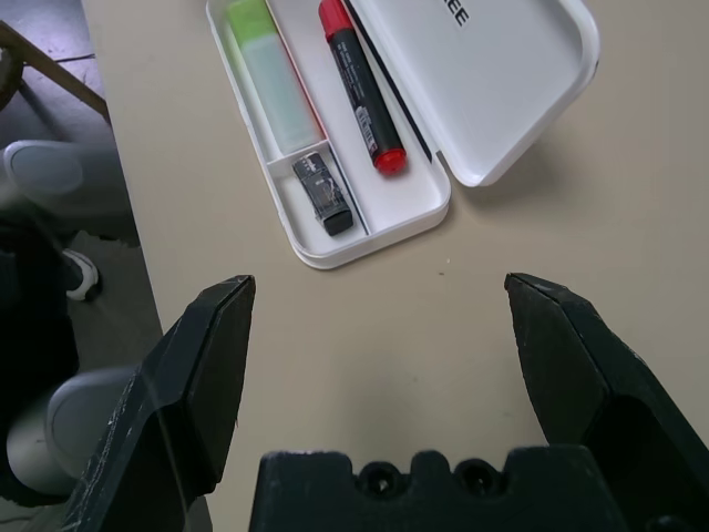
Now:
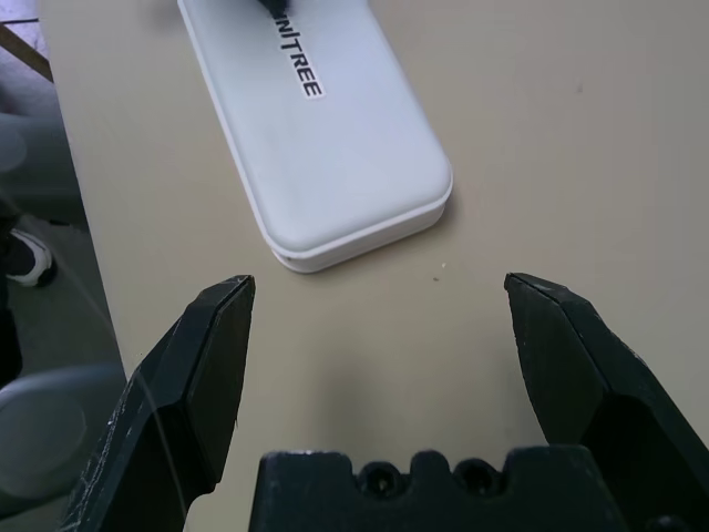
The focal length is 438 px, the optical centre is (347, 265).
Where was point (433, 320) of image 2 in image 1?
[440, 310]
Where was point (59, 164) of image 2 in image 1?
[108, 184]
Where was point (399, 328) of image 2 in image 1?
[408, 318]
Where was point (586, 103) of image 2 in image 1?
[581, 109]
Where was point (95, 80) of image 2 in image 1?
[142, 109]
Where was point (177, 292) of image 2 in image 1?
hidden
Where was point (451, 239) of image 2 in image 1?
[455, 237]
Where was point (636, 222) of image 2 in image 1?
[630, 216]
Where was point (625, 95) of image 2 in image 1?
[618, 100]
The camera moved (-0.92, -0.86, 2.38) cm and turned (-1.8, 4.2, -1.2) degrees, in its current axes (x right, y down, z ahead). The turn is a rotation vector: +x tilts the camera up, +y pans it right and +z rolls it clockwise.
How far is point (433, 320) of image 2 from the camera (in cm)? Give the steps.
In image 1: (440, 310)
Lens distortion: small
Without the rotation = (440, 310) rotated by (1.8, -4.2, 1.2) degrees = (406, 297)
Shift in x = 406 - 433 = -27 px
Pixels from centre = 406 - 347 = 59 px
Depth = (focal length * move right - pixels from centre * move ahead) / shift = (438 * (-0.92) - 59 * 2.38) / (-27) = (-402.96 - 140.42) / (-27) = -543.38 / (-27) = 20.1 cm
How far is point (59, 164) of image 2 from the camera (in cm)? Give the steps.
In image 1: (108, 184)
Lens distortion: small
Without the rotation = (108, 184) rotated by (1.8, -4.2, 1.2) degrees = (65, 160)
Shift in x = 65 - 59 = 6 px, too small to triangulate
Depth by eye ≈ 39.1 cm
